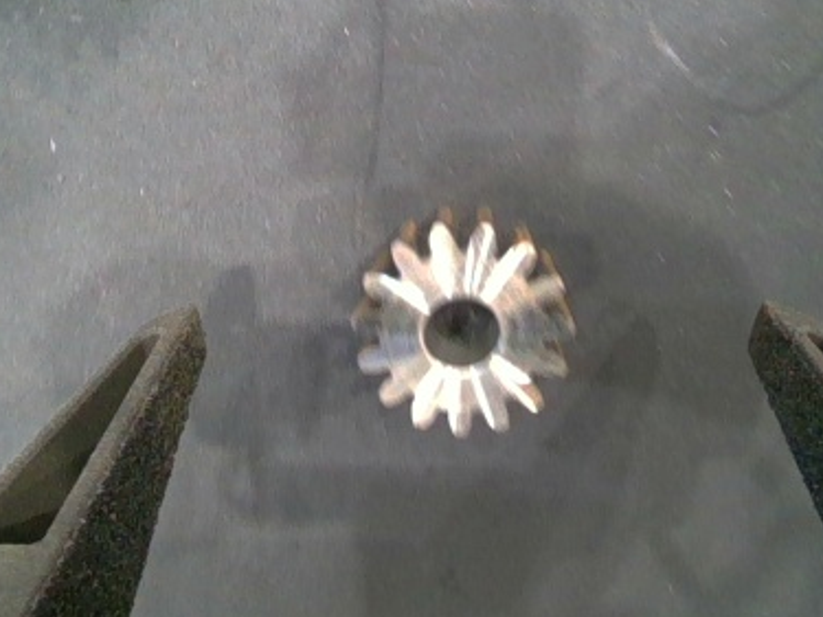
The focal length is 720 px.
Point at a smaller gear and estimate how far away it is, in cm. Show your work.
Location: (461, 321)
Edges: (411, 398), (530, 236)
Size in pixels = √((530 - 411)² + (398 - 236)²) = 201 px
True size ≈ 3.9 cm
Depth = focal length × true size / size in pixels = 720 × 3.9 / 201 = 14.0 cm
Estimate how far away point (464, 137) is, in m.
0.148
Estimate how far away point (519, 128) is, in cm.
14.7
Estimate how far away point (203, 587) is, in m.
0.194
